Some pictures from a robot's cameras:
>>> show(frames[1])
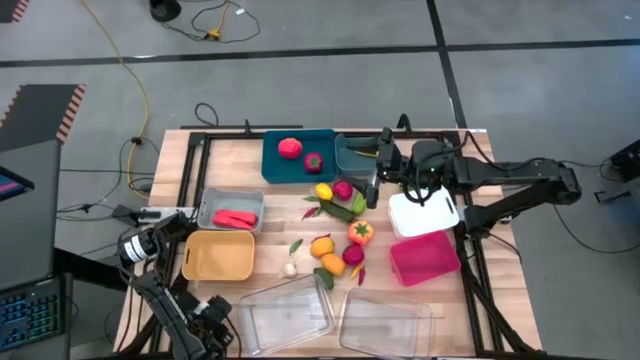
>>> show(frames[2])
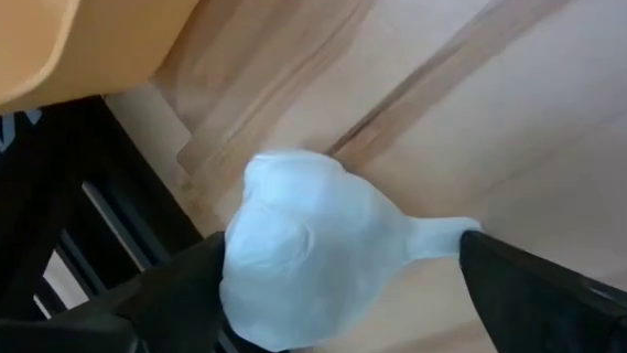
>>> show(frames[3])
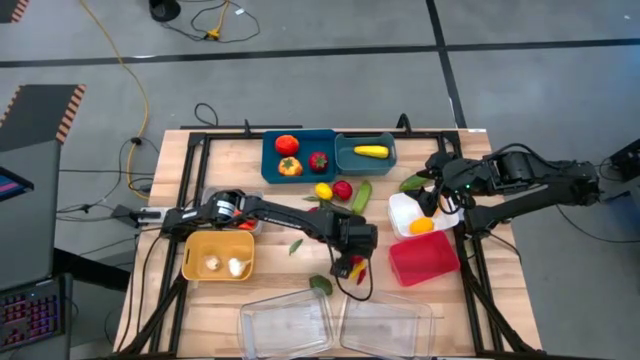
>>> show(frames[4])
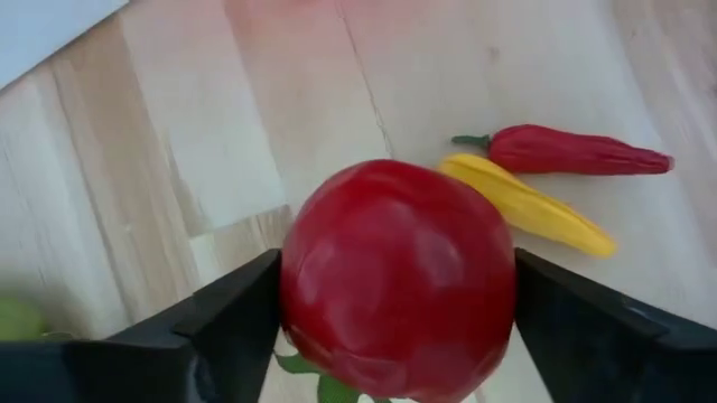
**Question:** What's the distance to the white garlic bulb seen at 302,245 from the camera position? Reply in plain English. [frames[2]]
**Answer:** About 94 mm.

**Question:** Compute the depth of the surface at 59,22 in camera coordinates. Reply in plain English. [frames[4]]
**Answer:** Depth: 140 mm.

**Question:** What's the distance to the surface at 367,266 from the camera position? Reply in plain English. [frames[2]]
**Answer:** It's roughly 103 mm from the lens.

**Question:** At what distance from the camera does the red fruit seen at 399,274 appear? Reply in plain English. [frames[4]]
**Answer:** Roughly 75 mm from the viewpoint.

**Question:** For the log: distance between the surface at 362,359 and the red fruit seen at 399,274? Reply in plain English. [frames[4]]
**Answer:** Close to 19 mm.

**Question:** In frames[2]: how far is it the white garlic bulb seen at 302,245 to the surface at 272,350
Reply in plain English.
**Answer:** The distance is about 33 mm.

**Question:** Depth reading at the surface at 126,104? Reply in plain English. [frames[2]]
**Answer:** Somewhere near 171 mm.

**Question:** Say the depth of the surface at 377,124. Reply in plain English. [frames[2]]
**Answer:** Roughly 121 mm.

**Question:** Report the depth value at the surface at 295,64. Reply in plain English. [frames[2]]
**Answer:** That's 129 mm.

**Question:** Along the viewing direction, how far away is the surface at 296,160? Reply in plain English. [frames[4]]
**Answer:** Estimated at 142 mm.

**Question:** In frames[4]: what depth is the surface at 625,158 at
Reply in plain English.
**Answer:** Approximately 119 mm.

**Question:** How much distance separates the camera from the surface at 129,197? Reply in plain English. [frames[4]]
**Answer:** It's about 147 mm away.

